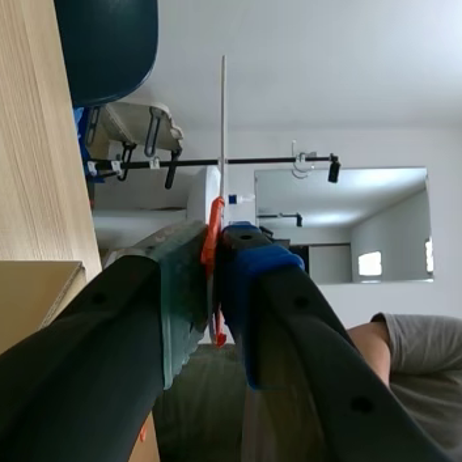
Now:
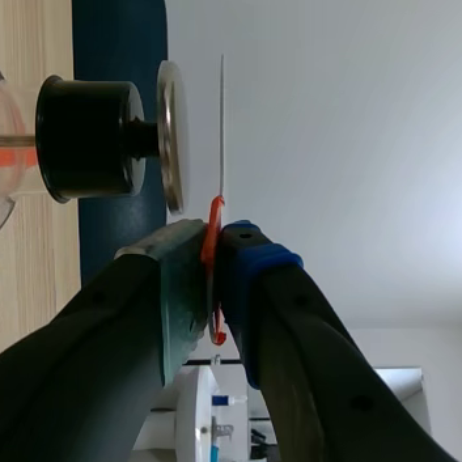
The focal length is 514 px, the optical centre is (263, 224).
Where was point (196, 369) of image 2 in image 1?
[204, 170]
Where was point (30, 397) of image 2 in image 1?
on the gripper
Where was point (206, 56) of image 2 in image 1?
out of view
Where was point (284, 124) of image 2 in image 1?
out of view
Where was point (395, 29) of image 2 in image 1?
out of view
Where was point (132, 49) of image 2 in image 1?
out of view
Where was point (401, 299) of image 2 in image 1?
[411, 98]
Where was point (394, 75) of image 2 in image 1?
out of view
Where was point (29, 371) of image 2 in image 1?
on the gripper
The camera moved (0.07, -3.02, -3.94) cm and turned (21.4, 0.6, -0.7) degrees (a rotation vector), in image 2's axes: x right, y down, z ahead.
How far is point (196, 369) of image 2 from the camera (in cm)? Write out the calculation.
Same point in image 1: (204, 170)
Lens distortion: small
Without the rotation = (204, 170) rotated by (-21.4, -0.6, 0.7) degrees = (196, 365)
Disparity in y = 365 - 369 = -4 px, too small to triangulate
Estimated depth ≈ 216.6 cm
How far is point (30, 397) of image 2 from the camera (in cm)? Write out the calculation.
Same point in image 1: it moves with the camera, so can't triangulate
Estimated depth ≈ 6.4 cm
